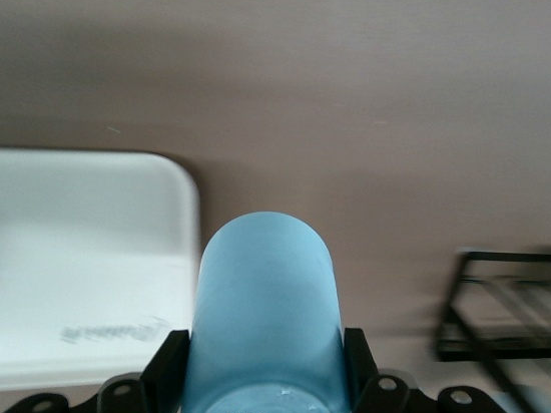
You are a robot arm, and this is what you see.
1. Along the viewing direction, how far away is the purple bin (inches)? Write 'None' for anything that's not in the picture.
None
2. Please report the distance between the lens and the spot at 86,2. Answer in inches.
9.9 inches
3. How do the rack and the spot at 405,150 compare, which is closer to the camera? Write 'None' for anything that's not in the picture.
The spot at 405,150
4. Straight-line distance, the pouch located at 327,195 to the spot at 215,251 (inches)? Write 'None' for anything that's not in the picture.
None
